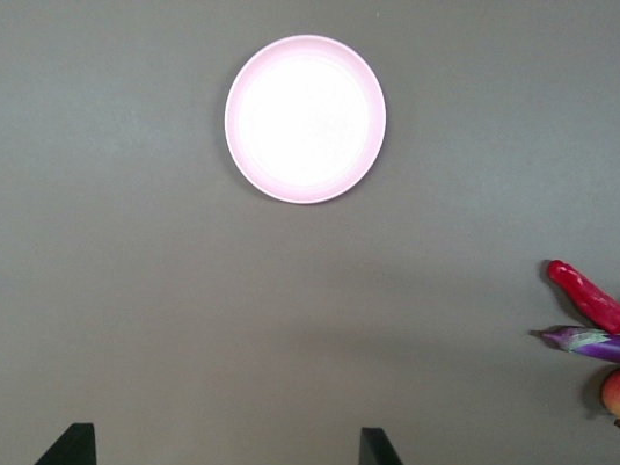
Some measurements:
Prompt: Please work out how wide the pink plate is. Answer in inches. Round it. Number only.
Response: 8

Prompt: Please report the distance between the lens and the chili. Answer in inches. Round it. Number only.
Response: 23

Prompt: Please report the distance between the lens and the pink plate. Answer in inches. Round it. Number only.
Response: 23

